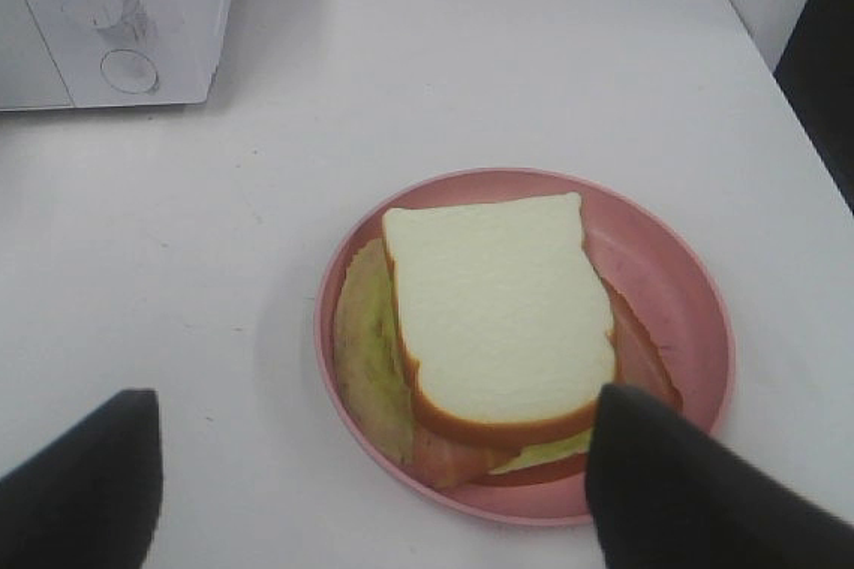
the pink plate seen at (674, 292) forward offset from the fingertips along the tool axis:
269 mm
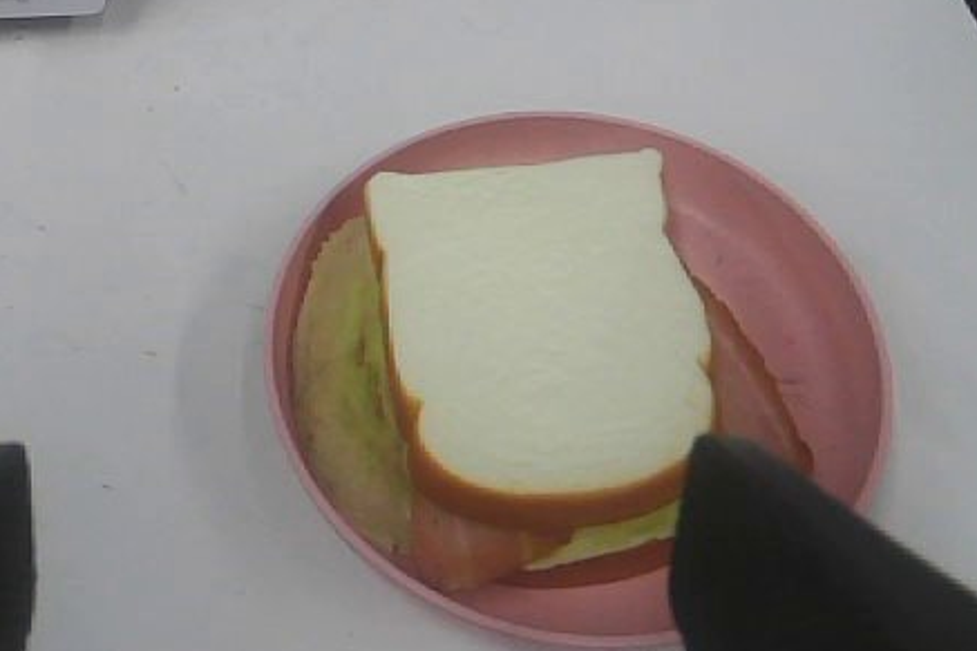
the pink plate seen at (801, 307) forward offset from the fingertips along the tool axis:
268 mm
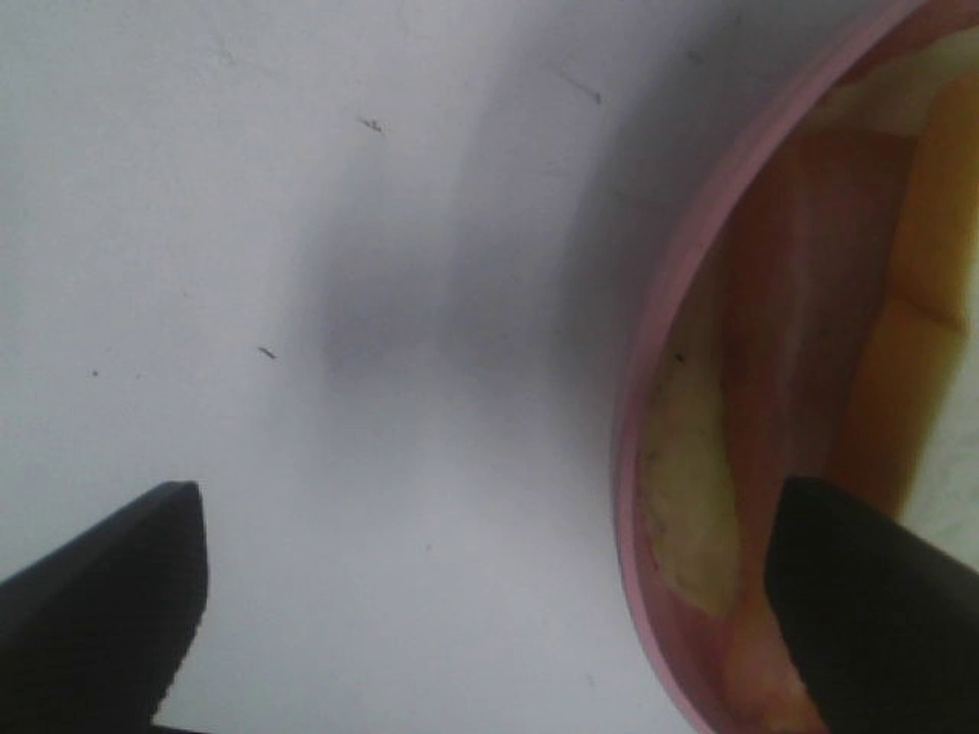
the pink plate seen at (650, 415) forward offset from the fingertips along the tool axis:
45 mm
